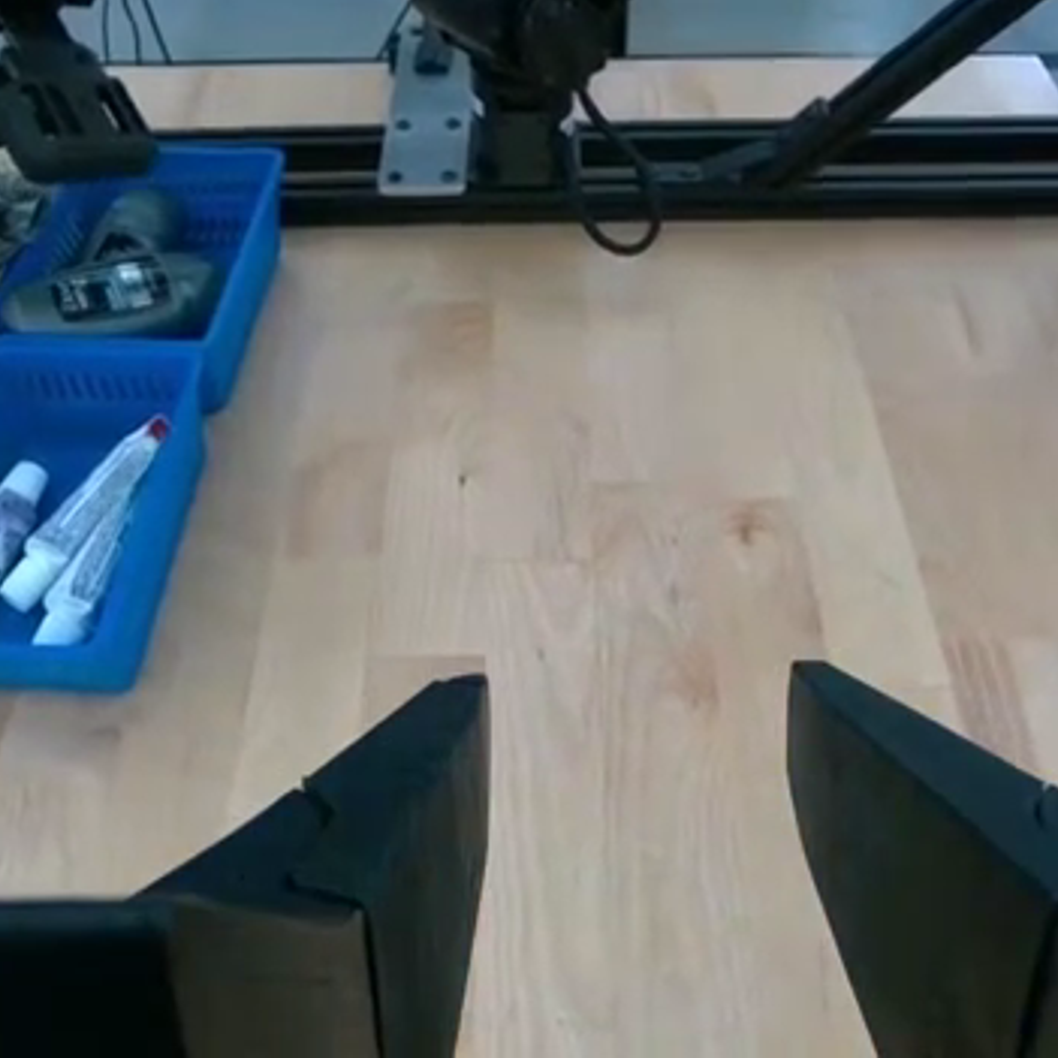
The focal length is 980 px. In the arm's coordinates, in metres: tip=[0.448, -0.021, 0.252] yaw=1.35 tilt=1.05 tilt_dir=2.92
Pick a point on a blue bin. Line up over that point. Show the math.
Blue bin: pixel (113, 643)
Spot straight below the gripper: below the picture
Offset right in the picture ≈ -0.169 m
Offset up in the picture ≈ 0.139 m
Picture right, in the arm's axes = (cos(yaw), sin(yaw)) = (cos(1.35), sin(1.35)) = (0.219, 0.976)
Picture up, in the arm's axes = (-sin(yaw), cos(yaw)) = (-0.976, 0.219)
Move = offset right * picture right + offset up * picture up = -0.169 * (0.219, 0.976) + 0.139 * (-0.976, 0.219) = (-0.173, -0.135) m
New position = tip + move = (0.448, -0.021) + (-0.173, -0.135) = (0.275, -0.156) m
Length of the move = sqrt((-0.173)^2 + (-0.135)^2) = 0.219 m
Lined up to begin with (within 0.02 m)? 0.219 >= 0.02, so no
